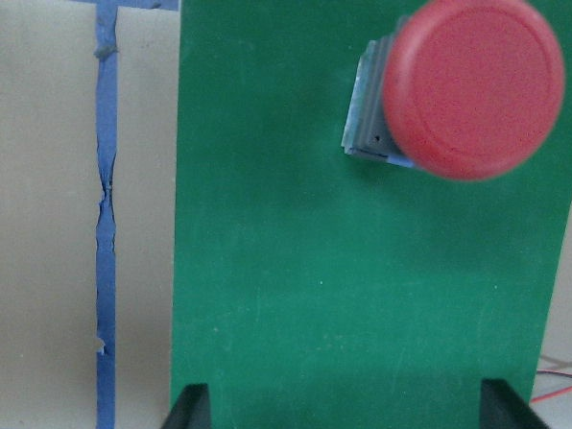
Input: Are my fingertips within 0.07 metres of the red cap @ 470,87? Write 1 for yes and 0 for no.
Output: 0
